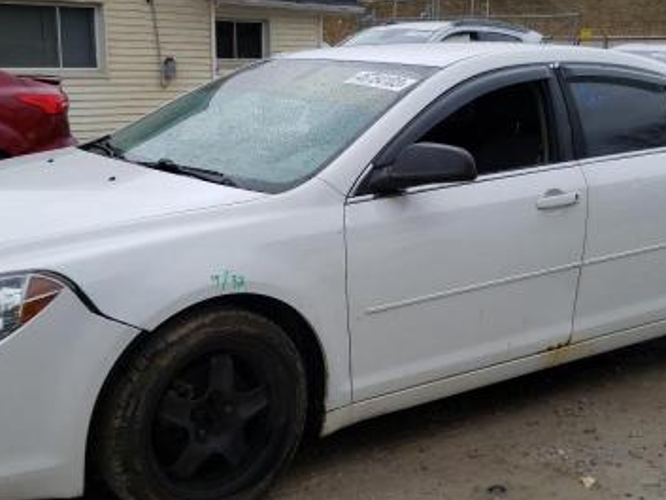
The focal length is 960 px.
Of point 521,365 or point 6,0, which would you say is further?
point 6,0

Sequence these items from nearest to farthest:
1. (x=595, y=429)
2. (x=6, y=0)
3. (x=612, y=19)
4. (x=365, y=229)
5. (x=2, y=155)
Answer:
(x=365, y=229) < (x=595, y=429) < (x=2, y=155) < (x=6, y=0) < (x=612, y=19)

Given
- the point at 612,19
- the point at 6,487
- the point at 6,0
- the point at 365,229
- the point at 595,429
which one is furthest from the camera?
the point at 612,19

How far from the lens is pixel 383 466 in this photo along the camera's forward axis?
3691 millimetres

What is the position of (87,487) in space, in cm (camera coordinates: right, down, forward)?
(-80, 78, 313)

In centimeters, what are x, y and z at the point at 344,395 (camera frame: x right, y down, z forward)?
(4, 52, 344)

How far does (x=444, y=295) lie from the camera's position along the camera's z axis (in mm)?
3624

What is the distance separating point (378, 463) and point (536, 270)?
100 centimetres

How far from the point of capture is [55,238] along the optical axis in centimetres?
293

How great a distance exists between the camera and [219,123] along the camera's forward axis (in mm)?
4001

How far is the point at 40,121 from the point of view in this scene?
7.54 metres

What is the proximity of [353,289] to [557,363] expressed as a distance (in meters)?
1.24

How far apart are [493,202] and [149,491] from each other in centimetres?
169

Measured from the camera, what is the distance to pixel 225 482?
3.21 meters

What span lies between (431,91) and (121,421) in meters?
1.72

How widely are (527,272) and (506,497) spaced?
91 cm

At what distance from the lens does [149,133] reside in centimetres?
420

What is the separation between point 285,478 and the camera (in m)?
3.59

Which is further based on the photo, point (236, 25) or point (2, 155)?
point (236, 25)

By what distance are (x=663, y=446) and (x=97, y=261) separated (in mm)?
2445

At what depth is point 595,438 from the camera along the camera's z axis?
4.00 metres

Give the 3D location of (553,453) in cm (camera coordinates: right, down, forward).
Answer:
(88, 81, 384)
